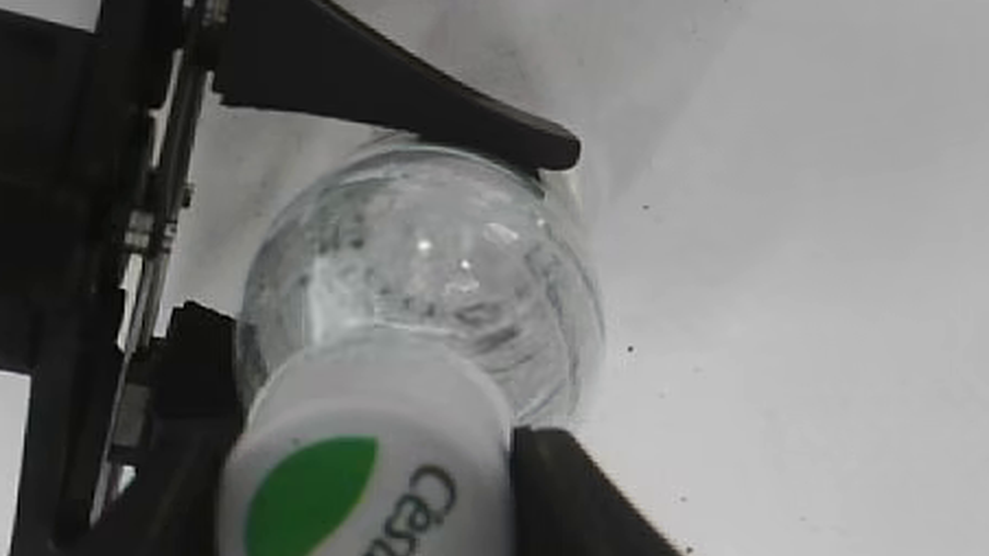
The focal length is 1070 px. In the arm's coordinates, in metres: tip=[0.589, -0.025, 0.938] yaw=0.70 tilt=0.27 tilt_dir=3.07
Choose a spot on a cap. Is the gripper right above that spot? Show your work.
Cap: at (364, 541)
Going straight down, the gripper lands at: (369, 513)
Error right in the image ≈ 0.003 m
Error up in the image ≈ 0.005 m, after correcting for the viewing angle (in raw pixels, the point is below the landing spot)
Image right, in the arm's axes = (cos(yaw), sin(yaw)) = (cos(0.70), sin(0.70)) = (0.765, 0.644)
Image up, in the arm's axes = (-sin(yaw), cos(yaw)) = (-0.644, 0.765)
Move = error right × image right + error up × image up = 0.003 × (0.765, 0.644) + 0.005 × (-0.644, 0.765) = (-0.001, 0.006) m
Goal = tip + move = (0.589, -0.025) + (-0.001, 0.006) = (0.588, -0.019) m
Distance to move = √((-0.001)² + 0.006²) = 0.006 m
Lined up (within 0.02 m)? 0.006 < 0.02, so yes
